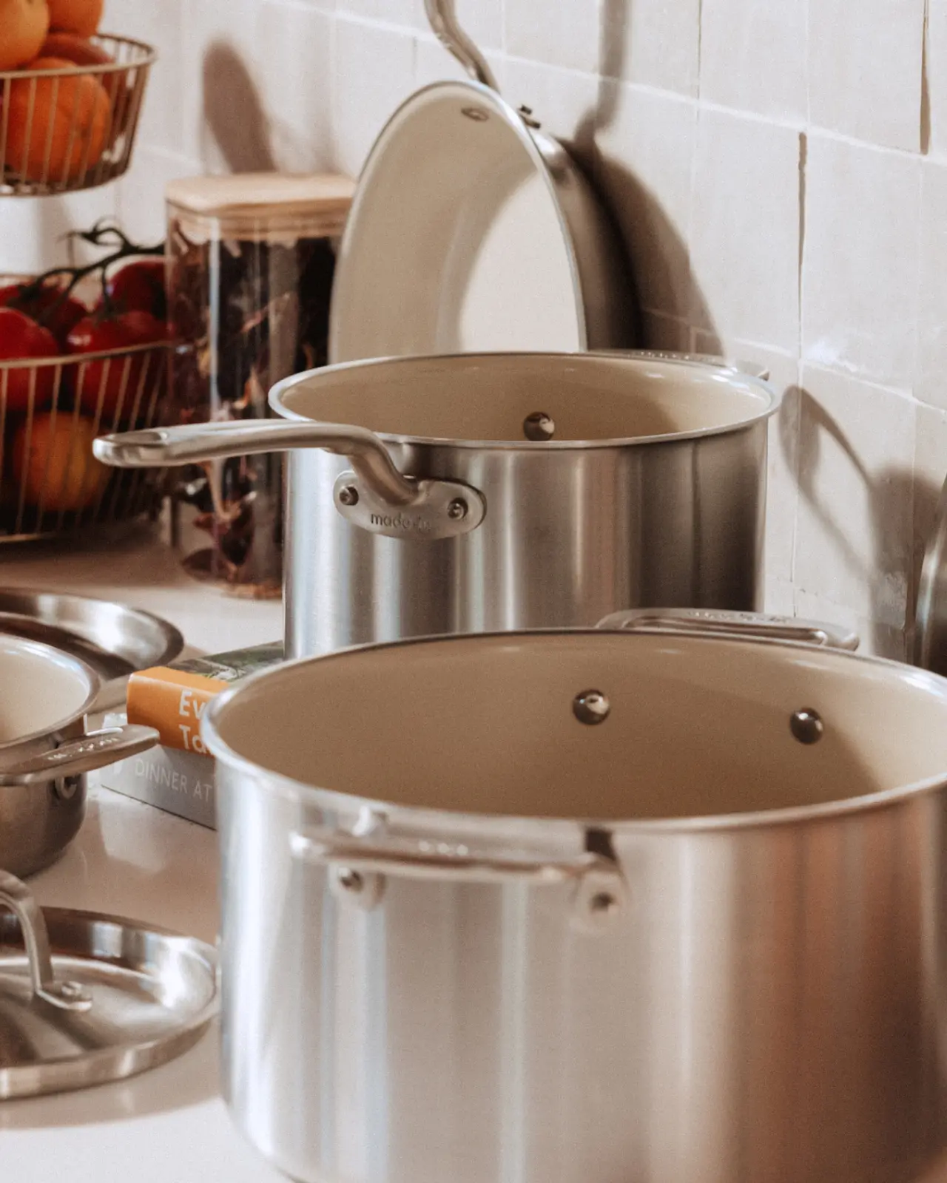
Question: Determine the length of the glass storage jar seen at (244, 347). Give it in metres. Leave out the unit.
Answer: 0.205

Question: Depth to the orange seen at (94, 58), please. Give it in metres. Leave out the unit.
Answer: 1.628

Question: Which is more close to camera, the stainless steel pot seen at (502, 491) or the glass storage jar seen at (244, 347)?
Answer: stainless steel pot

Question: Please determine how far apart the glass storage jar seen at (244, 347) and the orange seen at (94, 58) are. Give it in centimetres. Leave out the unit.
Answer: 23.1

